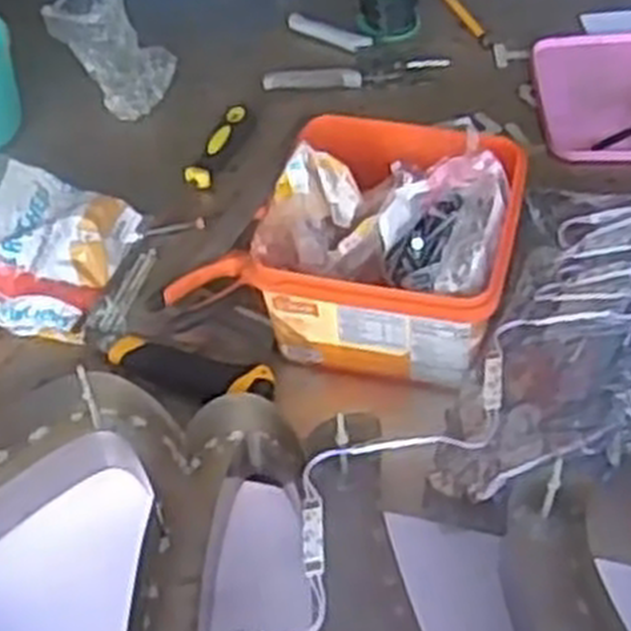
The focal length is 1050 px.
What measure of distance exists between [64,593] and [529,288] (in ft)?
1.400

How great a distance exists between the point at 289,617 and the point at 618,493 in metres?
0.256

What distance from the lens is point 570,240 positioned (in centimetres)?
87.5

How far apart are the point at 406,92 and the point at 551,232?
27.2cm

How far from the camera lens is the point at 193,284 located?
35.99 inches

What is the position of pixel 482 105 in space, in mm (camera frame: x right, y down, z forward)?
(173, -218, 1077)

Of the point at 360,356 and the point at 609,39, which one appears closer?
the point at 360,356

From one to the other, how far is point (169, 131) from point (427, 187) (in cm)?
34.3

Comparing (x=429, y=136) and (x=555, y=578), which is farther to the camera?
(x=429, y=136)

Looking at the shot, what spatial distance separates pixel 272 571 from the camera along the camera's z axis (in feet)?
2.456

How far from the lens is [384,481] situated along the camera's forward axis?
778 mm

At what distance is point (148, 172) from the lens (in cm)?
100.6

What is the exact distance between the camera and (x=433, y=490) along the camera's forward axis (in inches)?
29.87

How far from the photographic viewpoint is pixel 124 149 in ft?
3.394

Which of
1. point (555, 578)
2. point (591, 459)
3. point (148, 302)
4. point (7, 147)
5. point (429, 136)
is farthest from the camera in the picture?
point (7, 147)

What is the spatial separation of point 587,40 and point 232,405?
59.5 cm

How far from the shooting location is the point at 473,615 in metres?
0.704

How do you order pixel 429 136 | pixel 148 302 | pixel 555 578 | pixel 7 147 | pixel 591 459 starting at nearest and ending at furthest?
pixel 591 459 < pixel 555 578 < pixel 429 136 < pixel 148 302 < pixel 7 147

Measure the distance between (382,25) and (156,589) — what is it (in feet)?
2.204

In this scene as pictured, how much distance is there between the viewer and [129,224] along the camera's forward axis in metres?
0.956

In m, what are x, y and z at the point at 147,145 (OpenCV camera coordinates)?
(-0.165, -0.167, 1.035)

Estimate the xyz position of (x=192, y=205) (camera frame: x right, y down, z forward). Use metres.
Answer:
(-0.115, -0.103, 0.986)

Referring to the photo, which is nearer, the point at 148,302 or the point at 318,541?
the point at 318,541
